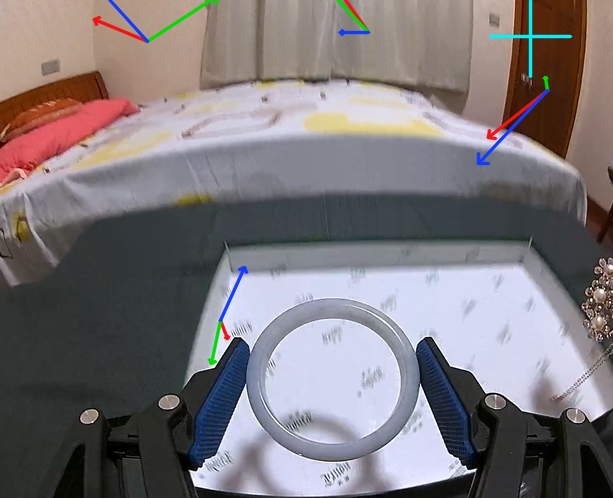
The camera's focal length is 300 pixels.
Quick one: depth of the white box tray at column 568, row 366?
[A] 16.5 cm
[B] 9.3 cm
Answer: A
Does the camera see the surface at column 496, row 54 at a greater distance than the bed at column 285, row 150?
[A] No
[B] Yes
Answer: B
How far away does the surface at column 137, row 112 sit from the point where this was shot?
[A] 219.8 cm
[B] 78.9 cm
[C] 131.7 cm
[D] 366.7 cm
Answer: C
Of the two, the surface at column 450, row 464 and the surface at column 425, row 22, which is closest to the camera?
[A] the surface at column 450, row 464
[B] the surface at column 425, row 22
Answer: A
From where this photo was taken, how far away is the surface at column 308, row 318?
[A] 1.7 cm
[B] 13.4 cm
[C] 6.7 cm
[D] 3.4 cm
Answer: B
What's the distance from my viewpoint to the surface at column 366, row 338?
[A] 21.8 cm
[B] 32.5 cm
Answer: A
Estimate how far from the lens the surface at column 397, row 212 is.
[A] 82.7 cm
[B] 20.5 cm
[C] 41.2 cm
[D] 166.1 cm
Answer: C
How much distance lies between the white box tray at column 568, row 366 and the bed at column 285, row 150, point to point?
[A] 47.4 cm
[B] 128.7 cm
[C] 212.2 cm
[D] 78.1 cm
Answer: A
